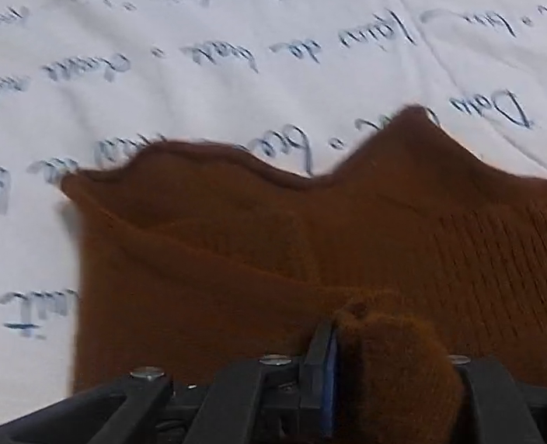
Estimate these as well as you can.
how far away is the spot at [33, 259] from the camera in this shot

~227 millimetres

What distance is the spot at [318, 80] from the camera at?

~276 millimetres

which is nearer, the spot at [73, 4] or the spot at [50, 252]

the spot at [50, 252]

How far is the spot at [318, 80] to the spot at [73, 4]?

~167 millimetres

